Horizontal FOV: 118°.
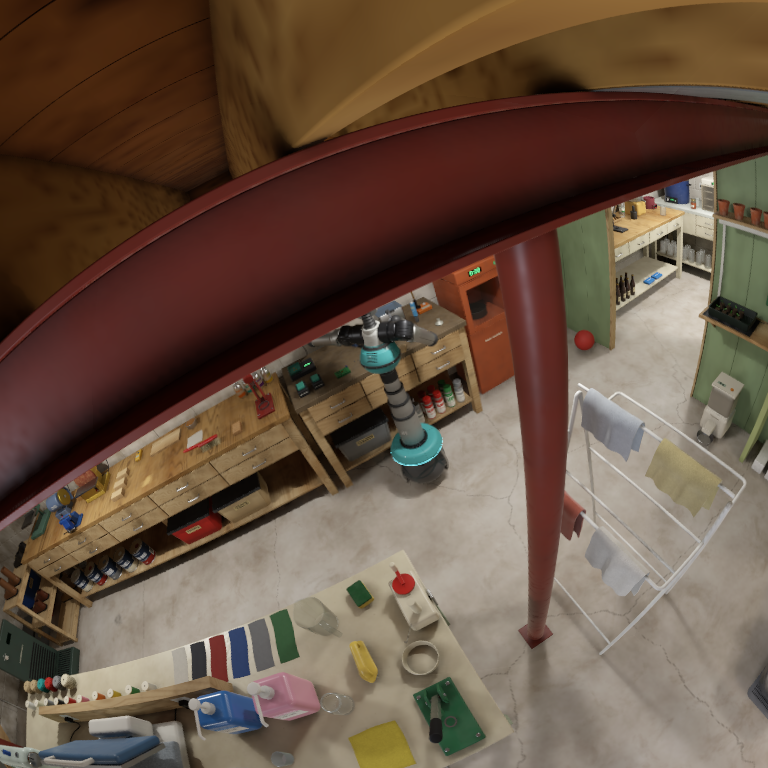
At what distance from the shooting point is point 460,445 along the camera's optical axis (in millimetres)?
2808

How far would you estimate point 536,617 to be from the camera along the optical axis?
4.062ft

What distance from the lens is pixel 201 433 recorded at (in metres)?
2.476

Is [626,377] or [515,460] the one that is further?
[626,377]

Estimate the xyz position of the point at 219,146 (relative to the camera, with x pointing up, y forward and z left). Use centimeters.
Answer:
(93.3, 115.2, 64.6)

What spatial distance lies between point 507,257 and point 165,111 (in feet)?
2.321

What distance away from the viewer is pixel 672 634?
3.917ft

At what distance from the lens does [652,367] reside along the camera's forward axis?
266.5cm

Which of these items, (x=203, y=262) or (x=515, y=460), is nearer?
(x=203, y=262)

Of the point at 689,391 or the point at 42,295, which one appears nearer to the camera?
the point at 42,295

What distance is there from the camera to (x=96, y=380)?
1.008 feet

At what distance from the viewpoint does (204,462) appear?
2.225 metres

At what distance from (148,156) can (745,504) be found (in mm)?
3342

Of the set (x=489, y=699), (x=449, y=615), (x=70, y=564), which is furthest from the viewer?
(x=70, y=564)

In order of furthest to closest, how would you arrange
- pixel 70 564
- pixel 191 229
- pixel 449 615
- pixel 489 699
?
pixel 70 564, pixel 449 615, pixel 489 699, pixel 191 229

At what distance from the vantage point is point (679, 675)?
1006 mm

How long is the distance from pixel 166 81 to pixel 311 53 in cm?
52.3

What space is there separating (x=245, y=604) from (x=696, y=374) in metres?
3.759

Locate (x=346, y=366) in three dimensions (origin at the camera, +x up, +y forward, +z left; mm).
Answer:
(117, 2476, 251)

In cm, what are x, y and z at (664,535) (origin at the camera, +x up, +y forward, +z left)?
(-90.0, 163.7, -166.7)

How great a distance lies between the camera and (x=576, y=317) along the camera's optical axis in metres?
3.294

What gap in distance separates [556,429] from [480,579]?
5.710 ft

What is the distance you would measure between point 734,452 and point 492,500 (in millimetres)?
1858
